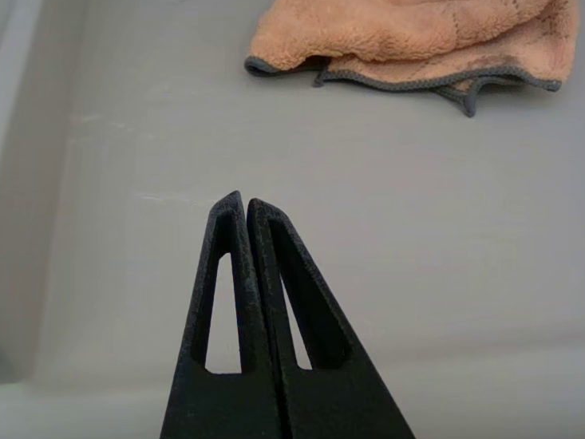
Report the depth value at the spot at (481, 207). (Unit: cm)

25.5 cm

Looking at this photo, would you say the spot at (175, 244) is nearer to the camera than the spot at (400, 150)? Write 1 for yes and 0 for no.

1

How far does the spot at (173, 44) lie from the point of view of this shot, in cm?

31.6 cm

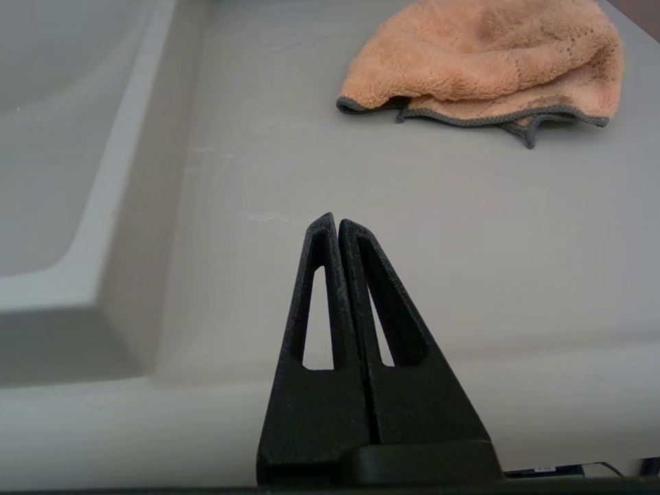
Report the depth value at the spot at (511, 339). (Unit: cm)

20.5 cm

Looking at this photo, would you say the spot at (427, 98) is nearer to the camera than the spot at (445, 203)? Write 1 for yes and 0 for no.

0

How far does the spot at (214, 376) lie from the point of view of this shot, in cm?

19.3 cm

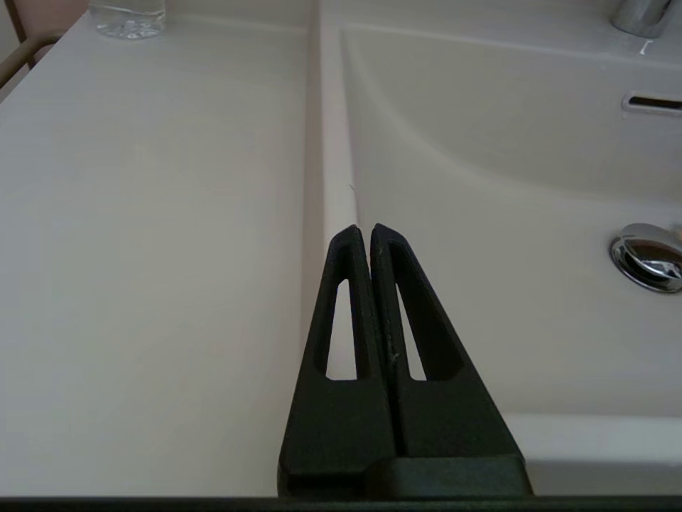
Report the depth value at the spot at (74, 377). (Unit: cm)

19.8 cm

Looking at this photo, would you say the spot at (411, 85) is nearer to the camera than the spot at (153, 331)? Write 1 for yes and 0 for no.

0

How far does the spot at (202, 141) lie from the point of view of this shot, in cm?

32.7 cm

